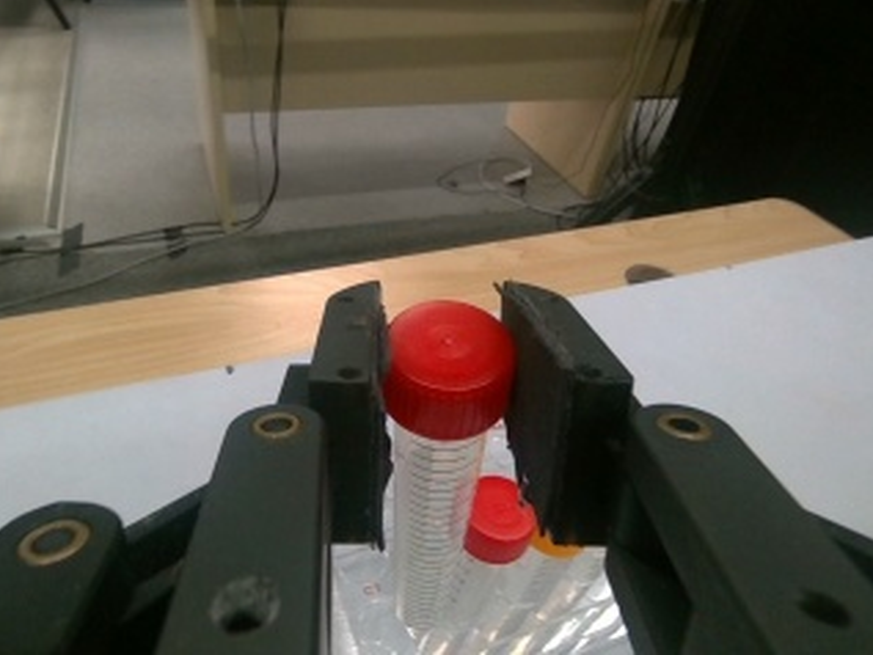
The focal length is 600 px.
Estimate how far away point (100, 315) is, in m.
0.407
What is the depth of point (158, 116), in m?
2.162
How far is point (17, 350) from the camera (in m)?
0.377
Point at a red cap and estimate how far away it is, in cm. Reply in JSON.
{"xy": [502, 524], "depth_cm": 14.8}
